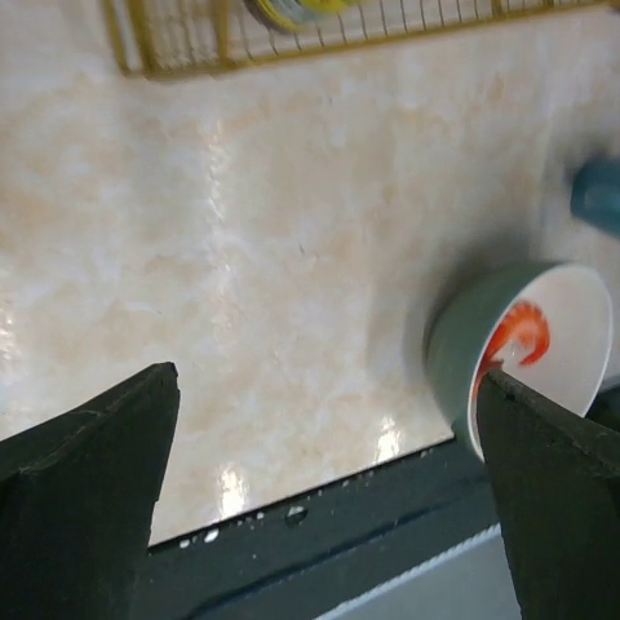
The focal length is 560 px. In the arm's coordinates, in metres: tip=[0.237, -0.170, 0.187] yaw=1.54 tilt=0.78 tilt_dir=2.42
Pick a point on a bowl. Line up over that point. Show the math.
Bowl: at (455, 341)
Spot straight below the gripper: (142, 264)
Offset right in the image ≈ 0.190 m
Offset up in the image ≈ -0.066 m
Image right, in the arm's axes = (cos(yaw), sin(yaw)) = (cos(1.54), sin(1.54)) = (0.031, 1.000)
Image up, in the arm's axes = (-sin(yaw), cos(yaw)) = (-1.000, 0.031)
Move = offset right × image right + offset up × image up = 0.190 × (0.031, 1.000) + (-0.066) × (-1.000, 0.031) = (0.072, 0.188) m
Goal = tip + move = (0.237, -0.170) + (0.072, 0.188) = (0.309, 0.018) m
Length of the move = √(0.072² + 0.188²) = 0.201 m
Lined up before moving (within 0.02 m)? 0.201 ≥ 0.02, so no
